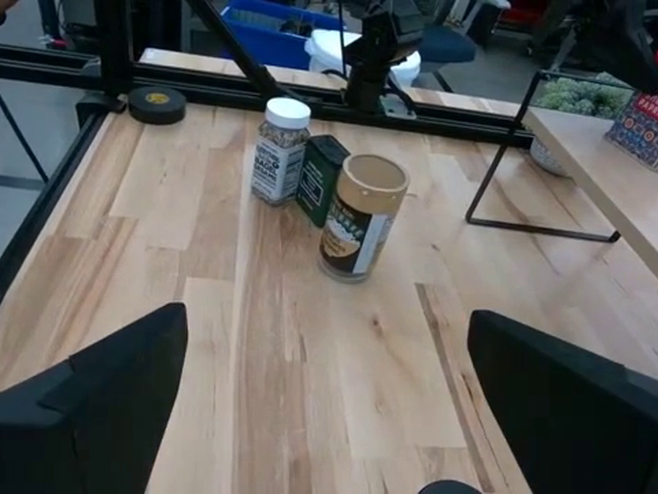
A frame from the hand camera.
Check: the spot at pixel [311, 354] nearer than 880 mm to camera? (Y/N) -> Y
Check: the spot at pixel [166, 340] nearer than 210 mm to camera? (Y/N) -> Y
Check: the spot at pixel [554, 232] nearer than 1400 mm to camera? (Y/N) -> Y
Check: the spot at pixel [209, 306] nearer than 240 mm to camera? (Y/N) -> N
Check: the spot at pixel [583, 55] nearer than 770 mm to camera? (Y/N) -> Y
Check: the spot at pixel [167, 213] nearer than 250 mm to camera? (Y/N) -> N
